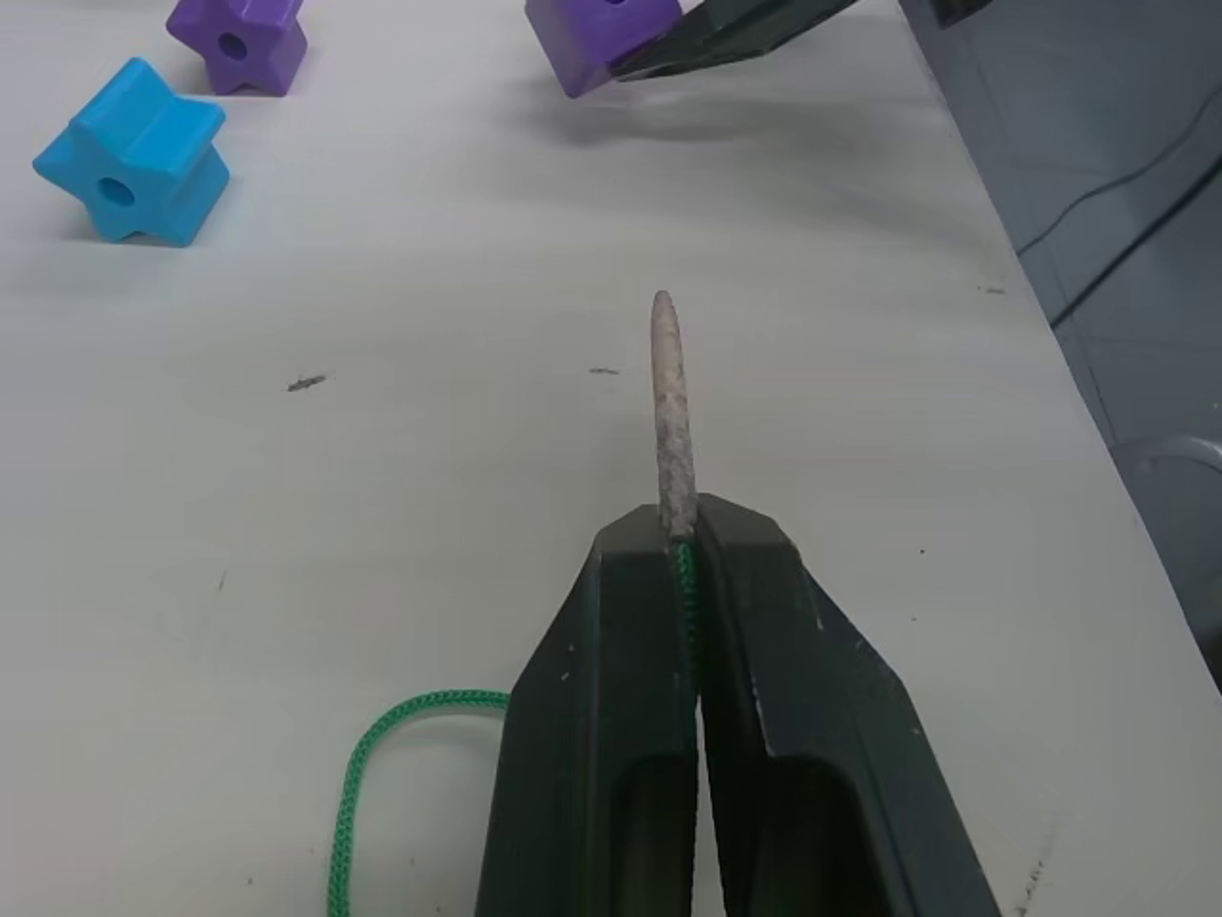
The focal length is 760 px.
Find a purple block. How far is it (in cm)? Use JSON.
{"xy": [252, 42], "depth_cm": 21.8}
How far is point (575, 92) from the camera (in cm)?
21.4
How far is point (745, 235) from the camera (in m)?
0.193
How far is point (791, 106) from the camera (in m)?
0.228
